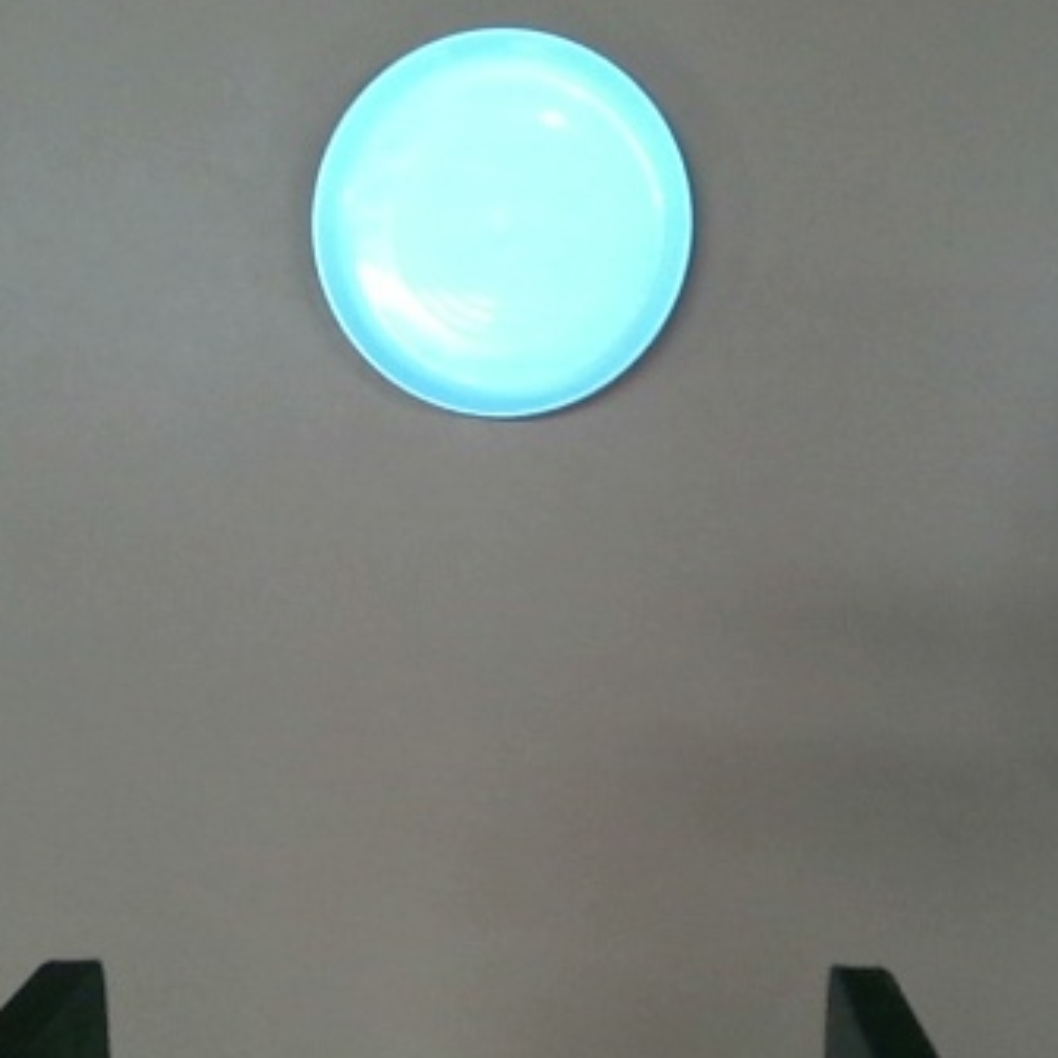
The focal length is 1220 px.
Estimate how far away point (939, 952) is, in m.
0.65
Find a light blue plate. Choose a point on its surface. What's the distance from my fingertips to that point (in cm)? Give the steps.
Where the fingertips would meet: at (465, 1035), depth ≈ 16.4 cm
Light blue plate: at (502, 190), depth ≈ 60.1 cm
Forward = object depth − fingertip depth = 60.1 − 16.4 = 43.7 cm
Right of the fingertips ≈ -0.9 cm
Down from the fingertips ≈ -25.1 cm
Distance = √(forward² + right² + down²) = √(43.7² + (-0.9)² + (-25.1)²) = 50.4 cm
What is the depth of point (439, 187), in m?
0.60
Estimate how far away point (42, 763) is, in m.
0.66
